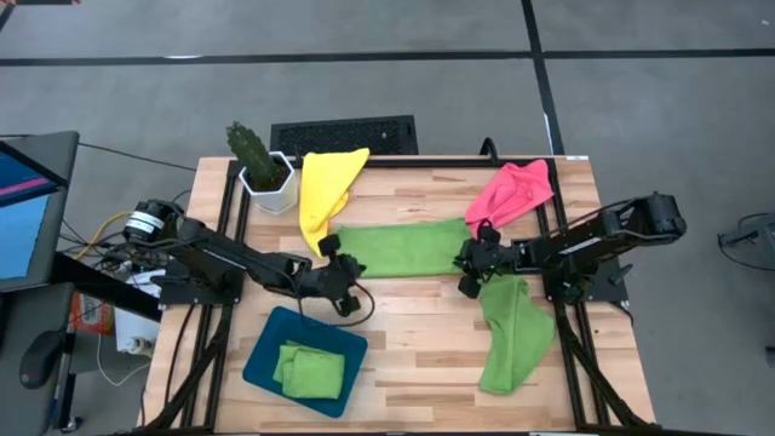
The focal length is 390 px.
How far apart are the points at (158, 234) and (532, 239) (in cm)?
75.3
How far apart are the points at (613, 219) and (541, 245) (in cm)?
16.3
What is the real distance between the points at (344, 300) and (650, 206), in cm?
63.7
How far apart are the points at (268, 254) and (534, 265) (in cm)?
56.5
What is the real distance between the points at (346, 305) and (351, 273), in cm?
9.4
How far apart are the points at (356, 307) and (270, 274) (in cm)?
21.4
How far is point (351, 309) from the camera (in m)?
0.87
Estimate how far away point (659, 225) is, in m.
0.67
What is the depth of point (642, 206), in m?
0.71
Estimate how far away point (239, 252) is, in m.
0.73
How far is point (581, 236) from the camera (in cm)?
75.3
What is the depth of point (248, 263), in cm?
73.7
